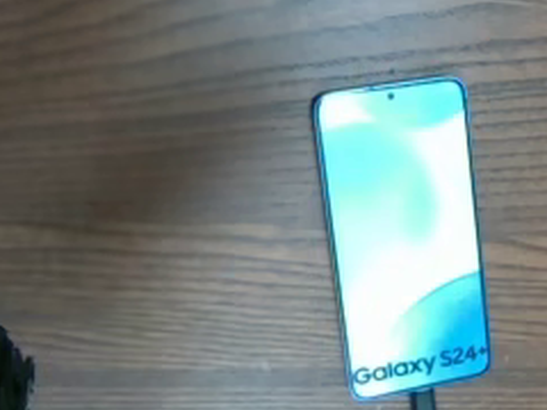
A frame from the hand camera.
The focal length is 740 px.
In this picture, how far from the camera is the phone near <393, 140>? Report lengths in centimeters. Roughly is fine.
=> About 36 centimeters
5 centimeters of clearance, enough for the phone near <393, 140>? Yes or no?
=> No
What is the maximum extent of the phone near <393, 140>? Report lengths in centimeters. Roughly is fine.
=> About 16 centimeters
